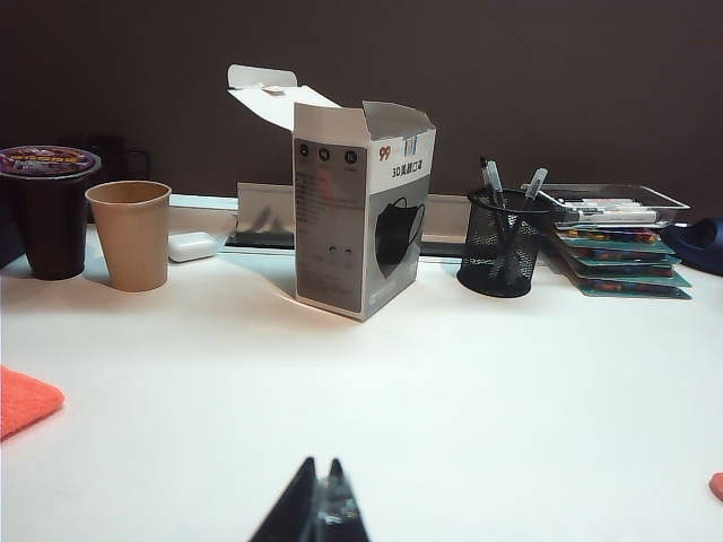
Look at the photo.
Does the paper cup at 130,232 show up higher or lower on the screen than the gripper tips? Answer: In the image, the paper cup at 130,232 appears higher than the gripper tips.
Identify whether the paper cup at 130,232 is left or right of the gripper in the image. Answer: The answer is left.
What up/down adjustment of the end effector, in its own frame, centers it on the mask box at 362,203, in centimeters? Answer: Move 8.2 cm down.
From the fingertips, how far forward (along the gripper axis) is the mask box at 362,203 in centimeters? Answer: Looks like 34.8 cm.
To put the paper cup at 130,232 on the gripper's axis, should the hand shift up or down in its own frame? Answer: Go down.
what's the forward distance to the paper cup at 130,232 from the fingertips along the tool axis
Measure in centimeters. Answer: Around 36.9 cm to go.
